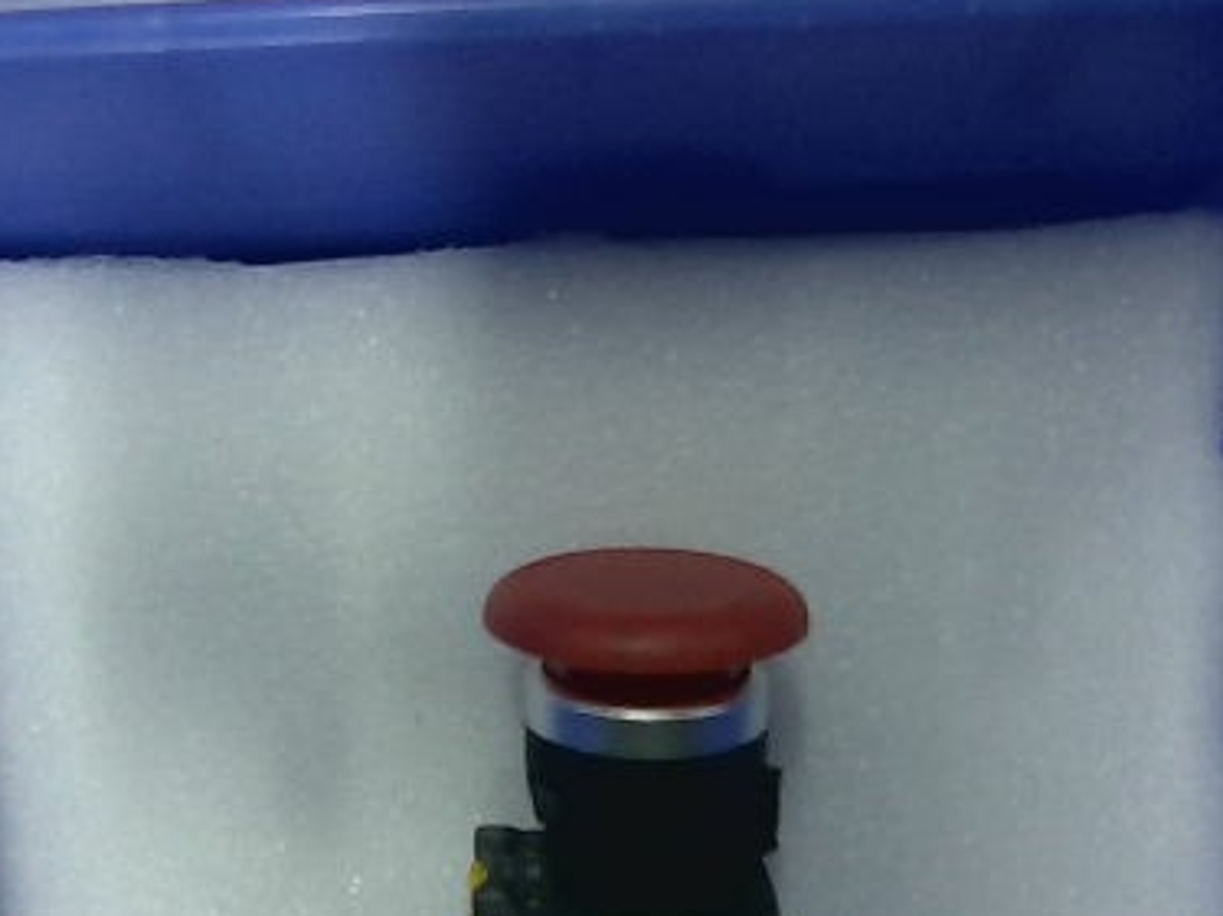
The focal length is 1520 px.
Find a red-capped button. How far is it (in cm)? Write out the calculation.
Pixel: (600, 616)
Endpoints: (485, 623), (805, 605)
Apparent span = sqrt((805 - 485)^2 + (623 - 605)^2) = 321 px
True span ≈ 3.7 cm
Distance = focal length * true span / apparent span = 1520 * 3.7 / 321 = 17.5 cm
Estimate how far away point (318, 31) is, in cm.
15.6
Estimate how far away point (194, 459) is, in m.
0.198
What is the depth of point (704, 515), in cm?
20.1
